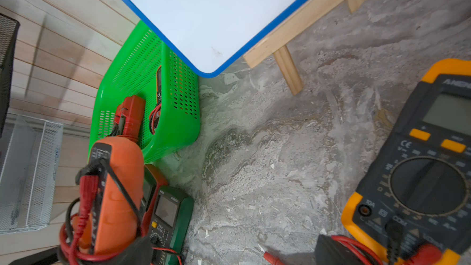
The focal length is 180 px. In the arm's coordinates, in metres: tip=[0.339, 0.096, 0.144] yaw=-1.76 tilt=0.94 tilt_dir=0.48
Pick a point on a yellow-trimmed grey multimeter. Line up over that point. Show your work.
Yellow-trimmed grey multimeter: at (430, 184)
Going straight down, the gripper lands at: (315, 218)
Error right in the picture ~ 0.088 m
Error up in the picture ~ 0.032 m
Picture right, in the arm's axes = (cos(yaw), sin(yaw)) = (cos(-1.76), sin(-1.76)) = (-0.188, -0.982)
Picture up, in the arm's axes = (-sin(yaw), cos(yaw)) = (0.982, -0.188)
Move = error right * picture right + error up * picture up = 0.088 * (-0.188, -0.982) + 0.032 * (0.982, -0.188) = (0.015, -0.092) m
Target = tip + move = (0.339, 0.096) + (0.015, -0.092) = (0.354, 0.004) m
Length of the move = sqrt(0.015**2 + (-0.092)**2) = 0.093 m
Already lined up (within 0.02 m)? 0.093 >= 0.02, so no
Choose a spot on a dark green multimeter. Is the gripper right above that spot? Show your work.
Dark green multimeter: at (174, 205)
Going straight down, the gripper lands at: (315, 218)
Error right in the picture ~ -0.229 m
Error up in the picture ~ 0.002 m
Picture right, in the arm's axes = (cos(yaw), sin(yaw)) = (cos(-1.76), sin(-1.76)) = (-0.188, -0.982)
Picture up, in the arm's axes = (-sin(yaw), cos(yaw)) = (0.982, -0.188)
Move = error right * picture right + error up * picture up = -0.229 * (-0.188, -0.982) + 0.002 * (0.982, -0.188) = (0.045, 0.225) m
Target = tip + move = (0.339, 0.096) + (0.045, 0.225) = (0.384, 0.321) m
Length of the move = sqrt(0.045**2 + 0.225**2) = 0.229 m
Lined up (within 0.02 m)? 0.229 >= 0.02, so no
